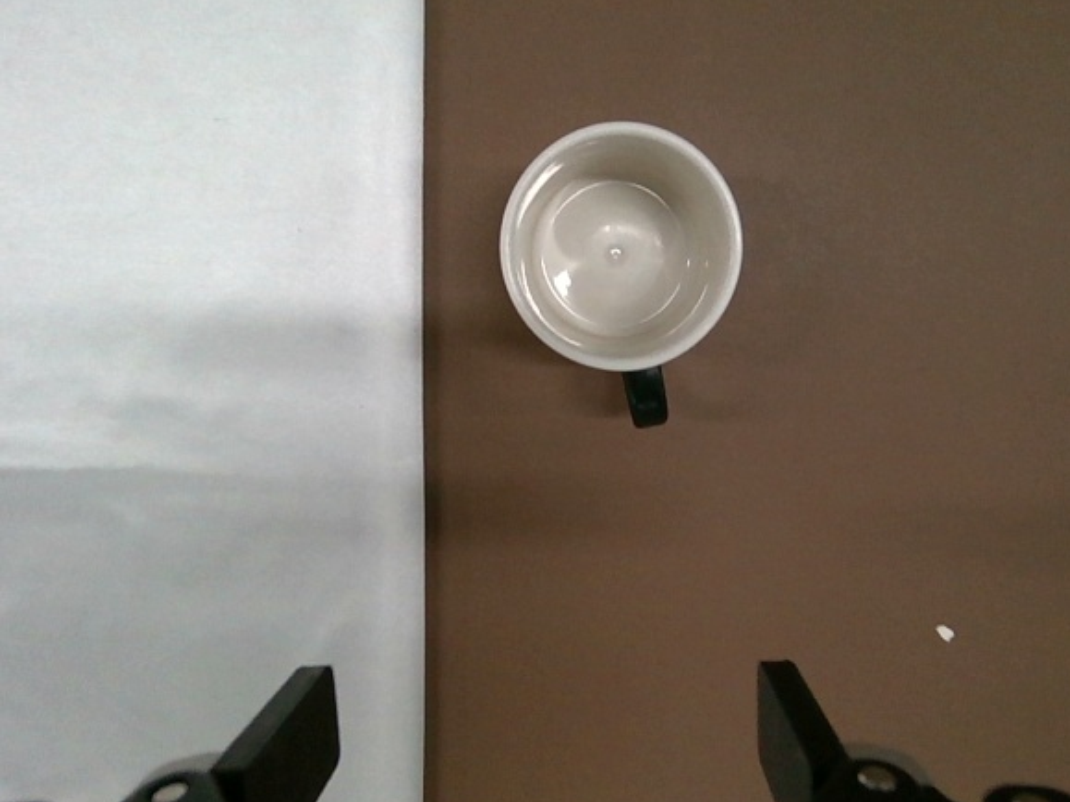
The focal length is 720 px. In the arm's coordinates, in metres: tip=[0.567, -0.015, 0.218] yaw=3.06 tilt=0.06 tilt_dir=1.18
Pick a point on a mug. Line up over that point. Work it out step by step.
Mug: at (621, 235)
Going straight down, the gripper lands at: (579, 451)
Error right in the picture: about 0.023 m
Error up in the picture: about 0.112 m
Picture right, in the arm's axes = (cos(yaw), sin(yaw)) = (cos(3.06), sin(3.06)) = (-0.997, 0.082)
Picture up, in the arm's axes = (-sin(yaw), cos(yaw)) = (-0.082, -0.997)
Move = error right * picture right + error up * picture up = 0.023 * (-0.997, 0.082) + 0.112 * (-0.082, -0.997) = (-0.032, -0.110) m
New position = tip + move = (0.567, -0.015) + (-0.032, -0.110) = (0.535, -0.125) m
Distance to move = sqrt((-0.032)^2 + (-0.110)^2) = 0.115 m
Lined up to begin with (within 0.02 m)? 0.115 >= 0.02, so no
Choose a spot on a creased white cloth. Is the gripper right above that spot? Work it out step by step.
Creased white cloth: at (211, 124)
Going straight down, the gripper lands at: (579, 451)
Error right in the picture: about -0.180 m
Error up in the picture: about 0.168 m
Picture right, in the arm's axes = (cos(yaw), sin(yaw)) = (cos(3.06), sin(3.06)) = (-0.997, 0.082)
Picture up, in the arm's axes = (-sin(yaw), cos(yaw)) = (-0.082, -0.997)
Move = error right * picture right + error up * picture up = -0.180 * (-0.997, 0.082) + 0.168 * (-0.082, -0.997) = (0.166, -0.182) m
New position = tip + move = (0.567, -0.015) + (0.166, -0.182) = (0.733, -0.197) m
Distance to move = sqrt(0.166^2 + (-0.182)^2) = 0.246 m
Lined up (within 0.02 m)? 0.246 >= 0.02, so no
